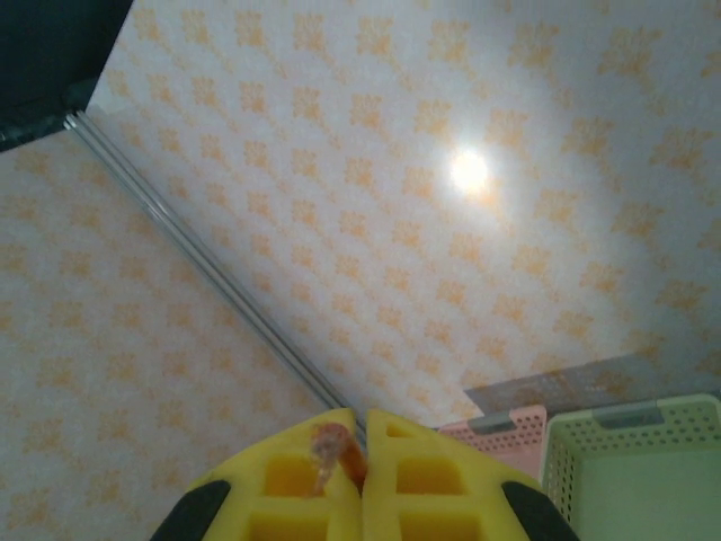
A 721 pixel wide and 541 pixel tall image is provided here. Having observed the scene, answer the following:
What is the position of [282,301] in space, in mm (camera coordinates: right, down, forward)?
(-173, 72, 921)

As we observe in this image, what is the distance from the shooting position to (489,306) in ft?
2.31

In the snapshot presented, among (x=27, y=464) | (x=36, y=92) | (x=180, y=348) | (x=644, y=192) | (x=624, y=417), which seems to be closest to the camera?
(x=644, y=192)

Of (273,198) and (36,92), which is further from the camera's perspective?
(36,92)

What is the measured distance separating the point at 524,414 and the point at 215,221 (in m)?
0.66

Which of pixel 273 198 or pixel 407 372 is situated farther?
pixel 407 372

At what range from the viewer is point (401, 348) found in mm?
850

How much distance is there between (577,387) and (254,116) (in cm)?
67.9

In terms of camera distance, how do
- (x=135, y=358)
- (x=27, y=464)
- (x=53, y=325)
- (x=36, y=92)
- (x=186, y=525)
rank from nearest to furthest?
1. (x=186, y=525)
2. (x=27, y=464)
3. (x=53, y=325)
4. (x=135, y=358)
5. (x=36, y=92)

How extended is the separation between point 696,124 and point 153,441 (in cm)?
89.1

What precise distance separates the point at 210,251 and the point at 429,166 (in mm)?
529

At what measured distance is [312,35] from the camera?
580 millimetres

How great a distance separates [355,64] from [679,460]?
25.99 inches

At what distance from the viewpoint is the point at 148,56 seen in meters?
0.71

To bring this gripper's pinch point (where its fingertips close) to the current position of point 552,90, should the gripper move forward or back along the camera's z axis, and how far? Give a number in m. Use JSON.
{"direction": "forward", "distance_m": 0.406}

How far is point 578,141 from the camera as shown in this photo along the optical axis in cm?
51.8

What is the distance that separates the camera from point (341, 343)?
3.006 ft

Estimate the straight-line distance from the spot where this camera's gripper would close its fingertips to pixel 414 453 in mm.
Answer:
24

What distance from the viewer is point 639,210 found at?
53.1cm

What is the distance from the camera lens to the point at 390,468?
68 mm

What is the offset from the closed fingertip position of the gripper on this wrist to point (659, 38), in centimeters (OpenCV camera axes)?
(29.3, -26.2, 34.1)

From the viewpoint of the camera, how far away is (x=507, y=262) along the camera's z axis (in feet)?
2.12

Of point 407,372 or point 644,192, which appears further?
point 407,372

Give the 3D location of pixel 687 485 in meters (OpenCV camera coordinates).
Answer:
(0.391, 0.265, 0.530)

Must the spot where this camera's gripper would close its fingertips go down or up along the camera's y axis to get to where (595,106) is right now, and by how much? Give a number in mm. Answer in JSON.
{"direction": "up", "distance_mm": 215}

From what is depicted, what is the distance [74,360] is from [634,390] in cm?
89.2

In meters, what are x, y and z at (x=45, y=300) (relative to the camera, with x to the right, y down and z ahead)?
(-0.525, 0.055, 0.716)
